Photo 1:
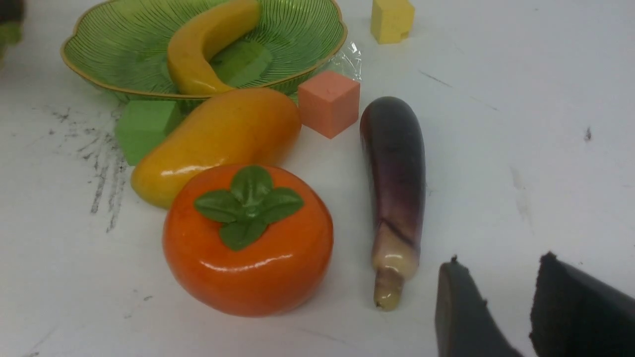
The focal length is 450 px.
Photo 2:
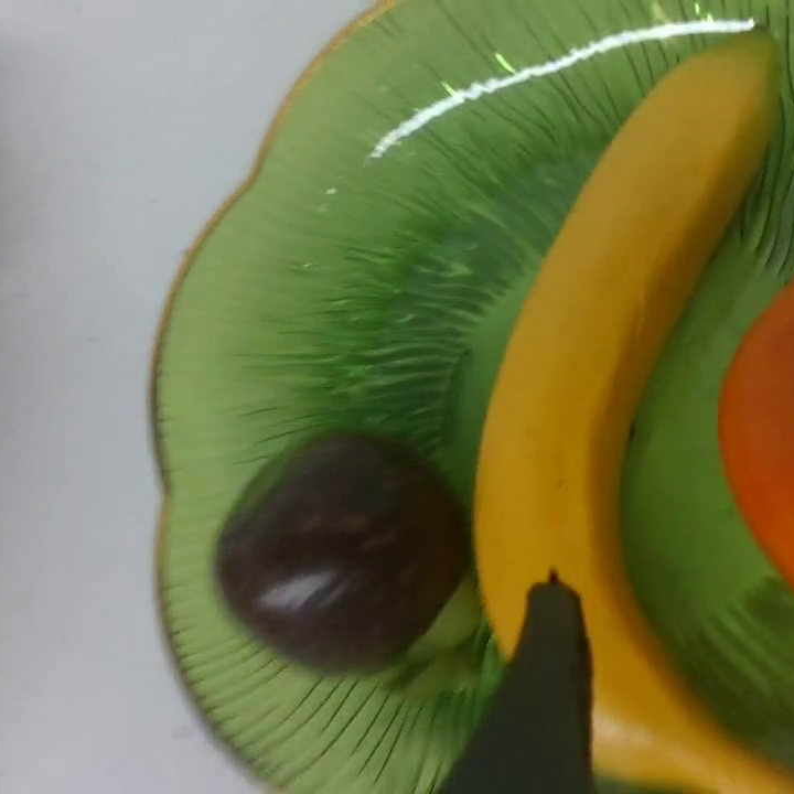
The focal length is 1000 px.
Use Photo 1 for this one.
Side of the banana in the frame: left.
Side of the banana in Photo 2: right.
